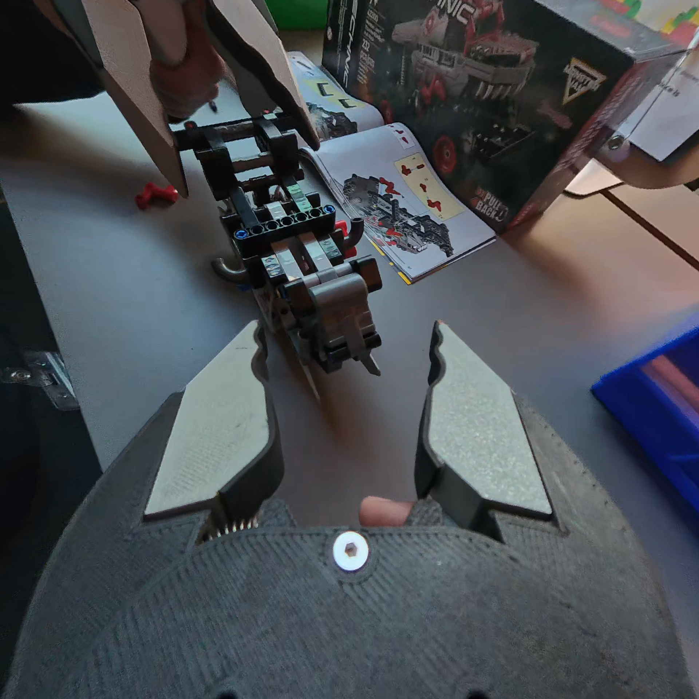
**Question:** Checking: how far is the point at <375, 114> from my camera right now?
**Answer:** 13.6 in

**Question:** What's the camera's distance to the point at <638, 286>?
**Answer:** 12.2 in

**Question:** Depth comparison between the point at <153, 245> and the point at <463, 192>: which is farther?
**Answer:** The point at <463, 192>

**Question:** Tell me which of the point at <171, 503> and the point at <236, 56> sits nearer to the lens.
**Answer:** The point at <171, 503>

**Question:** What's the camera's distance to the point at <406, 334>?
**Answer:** 9.1 in

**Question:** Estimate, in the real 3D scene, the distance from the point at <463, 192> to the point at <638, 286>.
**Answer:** 8.2 in

